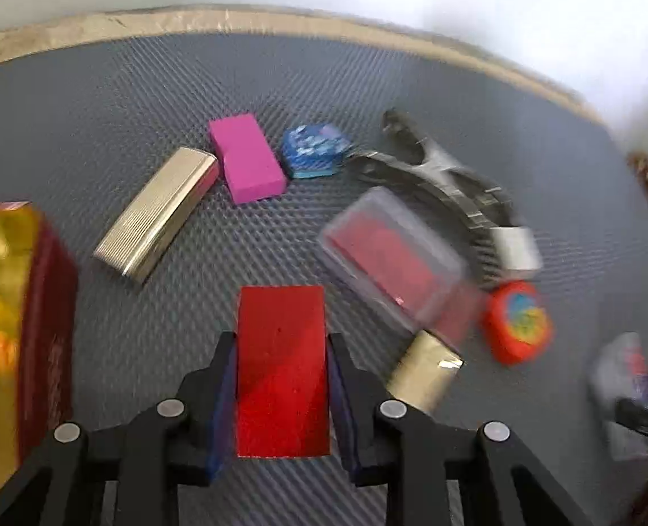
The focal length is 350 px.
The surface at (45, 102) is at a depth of 19.5 cm.
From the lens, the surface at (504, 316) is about 18.2 cm away.
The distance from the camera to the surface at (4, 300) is 12.8 cm.
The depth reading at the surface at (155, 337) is 15.0 cm.
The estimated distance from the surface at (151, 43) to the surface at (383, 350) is 32.5 cm.
